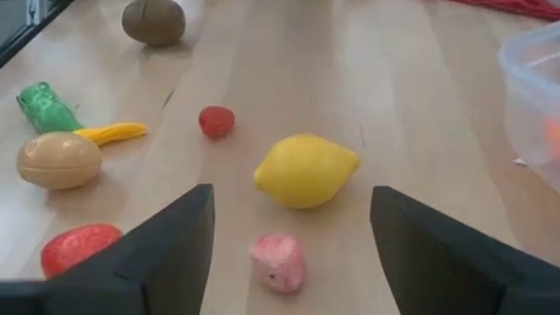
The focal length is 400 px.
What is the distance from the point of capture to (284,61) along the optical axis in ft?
1.219

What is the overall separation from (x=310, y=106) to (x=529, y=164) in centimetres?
15.2

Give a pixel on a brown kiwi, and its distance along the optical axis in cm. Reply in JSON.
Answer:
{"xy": [153, 20], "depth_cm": 39.3}

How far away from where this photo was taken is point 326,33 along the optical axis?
40.1cm

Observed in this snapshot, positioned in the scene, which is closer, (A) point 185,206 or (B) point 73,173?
(A) point 185,206

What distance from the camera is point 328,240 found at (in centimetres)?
22.9

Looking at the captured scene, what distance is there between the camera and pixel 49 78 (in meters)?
0.398

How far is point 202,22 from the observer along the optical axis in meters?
0.454

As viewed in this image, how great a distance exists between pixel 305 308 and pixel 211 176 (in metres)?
0.112

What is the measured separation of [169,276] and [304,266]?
14.4cm

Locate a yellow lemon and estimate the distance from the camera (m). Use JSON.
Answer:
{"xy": [306, 169], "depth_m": 0.222}

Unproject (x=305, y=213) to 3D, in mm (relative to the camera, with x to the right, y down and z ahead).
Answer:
(15, 34, 243)

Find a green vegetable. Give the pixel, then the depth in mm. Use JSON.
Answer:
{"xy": [44, 107], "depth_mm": 311}

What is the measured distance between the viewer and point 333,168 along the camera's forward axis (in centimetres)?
22.6

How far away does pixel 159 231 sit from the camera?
0.247ft

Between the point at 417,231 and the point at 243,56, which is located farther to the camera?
the point at 243,56

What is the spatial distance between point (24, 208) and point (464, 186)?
0.962ft

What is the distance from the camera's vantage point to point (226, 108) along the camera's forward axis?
11.93 inches

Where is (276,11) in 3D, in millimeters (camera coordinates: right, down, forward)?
(-5, -168, 450)

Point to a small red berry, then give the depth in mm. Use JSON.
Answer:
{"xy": [216, 121], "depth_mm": 294}

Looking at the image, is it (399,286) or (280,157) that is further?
(280,157)

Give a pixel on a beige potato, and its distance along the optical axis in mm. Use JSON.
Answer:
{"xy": [60, 157], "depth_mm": 254}
